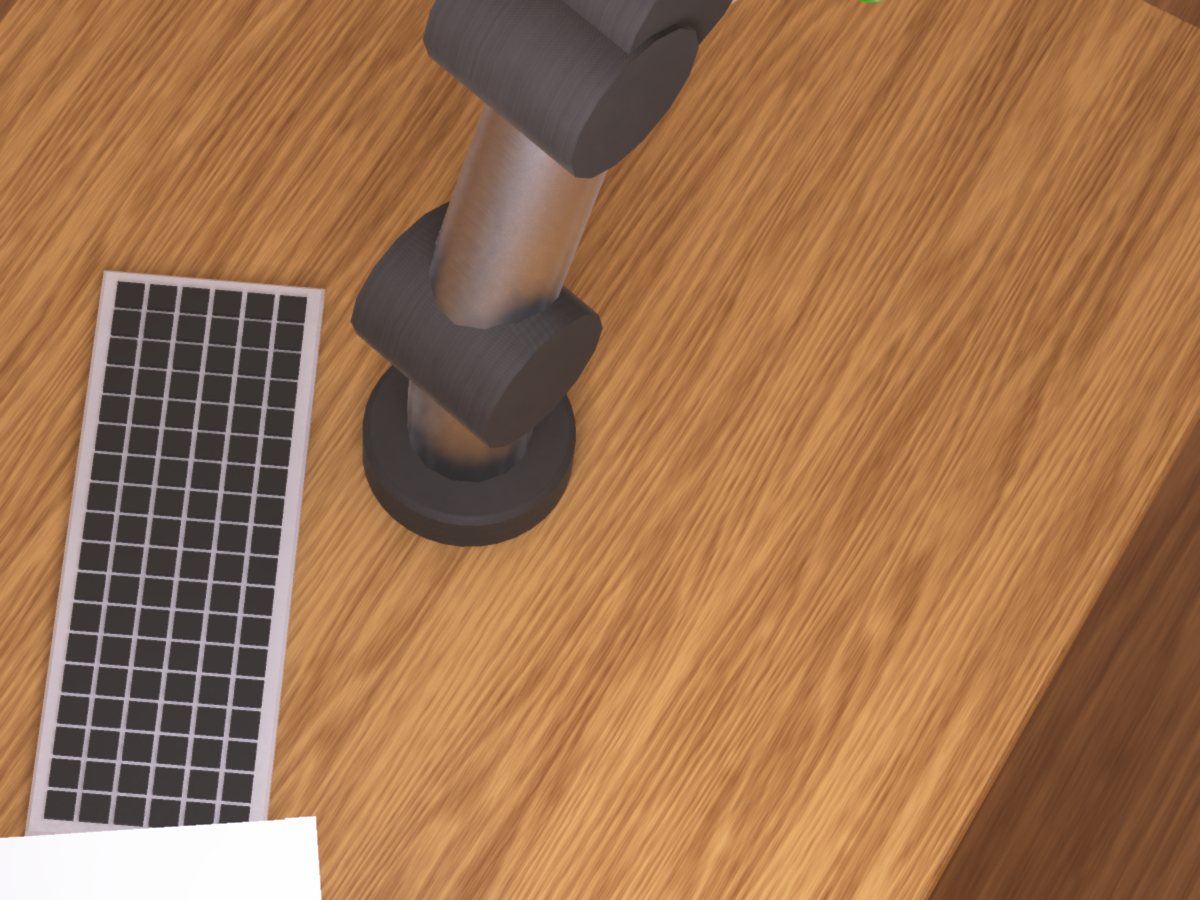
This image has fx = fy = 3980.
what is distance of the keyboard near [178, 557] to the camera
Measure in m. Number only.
2.25
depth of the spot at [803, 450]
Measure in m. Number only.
2.32
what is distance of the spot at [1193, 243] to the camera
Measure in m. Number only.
2.40
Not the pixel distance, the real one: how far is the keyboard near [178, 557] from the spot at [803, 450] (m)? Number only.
0.37
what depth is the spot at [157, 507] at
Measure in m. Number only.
2.26
